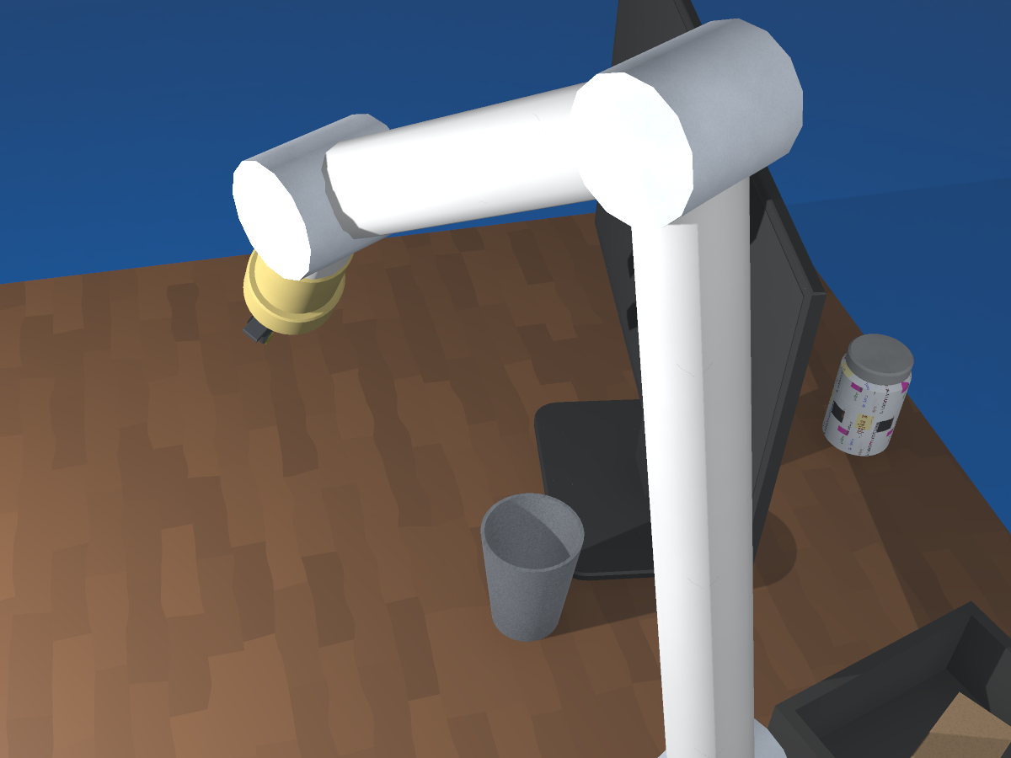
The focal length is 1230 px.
Query: For this image, determine the depth of the cup near (531, 546). Measure in inches.
Result: 40.7
Query: For this image, determine the depth of pixel (605, 453). Measure in inches.
Result: 46.3
Query: For this image, determine the depth of the jar near (868, 394). Measure in inches.
Result: 45.0
Query: For this image, determine the depth of pixel (617, 497). Measure in inches.
Result: 44.7
Query: For this image, determine the depth of pixel (669, 555). Measure in inches.
Result: 25.1
